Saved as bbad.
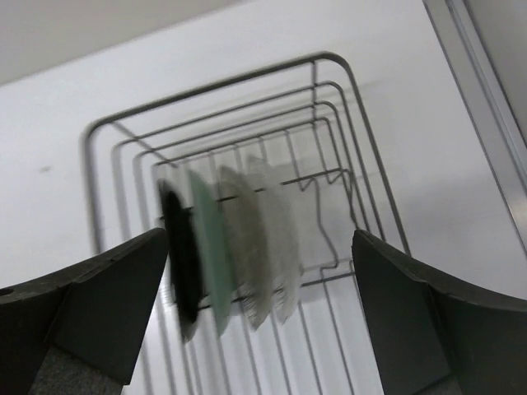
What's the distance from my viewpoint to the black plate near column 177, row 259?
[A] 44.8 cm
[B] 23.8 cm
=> B
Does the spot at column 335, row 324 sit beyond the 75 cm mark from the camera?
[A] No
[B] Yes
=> A
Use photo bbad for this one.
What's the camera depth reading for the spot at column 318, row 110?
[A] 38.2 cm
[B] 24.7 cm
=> A
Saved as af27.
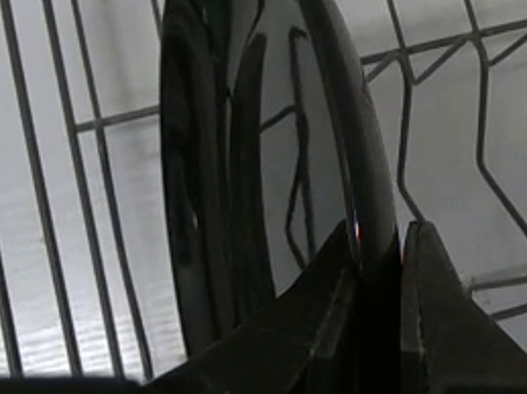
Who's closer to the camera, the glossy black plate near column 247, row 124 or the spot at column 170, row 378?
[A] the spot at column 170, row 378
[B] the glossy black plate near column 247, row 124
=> A
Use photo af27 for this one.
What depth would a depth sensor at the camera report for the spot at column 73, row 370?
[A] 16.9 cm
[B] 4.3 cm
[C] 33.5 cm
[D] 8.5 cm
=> C
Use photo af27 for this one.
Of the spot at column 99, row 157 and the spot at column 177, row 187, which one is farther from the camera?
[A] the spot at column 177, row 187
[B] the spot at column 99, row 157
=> B
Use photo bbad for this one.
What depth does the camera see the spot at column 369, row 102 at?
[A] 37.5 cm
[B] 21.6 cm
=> A
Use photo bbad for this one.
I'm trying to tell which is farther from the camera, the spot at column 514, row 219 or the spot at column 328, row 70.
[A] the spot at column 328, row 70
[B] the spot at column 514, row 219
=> A
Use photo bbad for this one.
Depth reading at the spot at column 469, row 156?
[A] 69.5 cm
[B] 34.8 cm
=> B
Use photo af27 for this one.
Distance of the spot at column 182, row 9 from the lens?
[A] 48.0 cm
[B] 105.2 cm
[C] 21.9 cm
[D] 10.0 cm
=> C
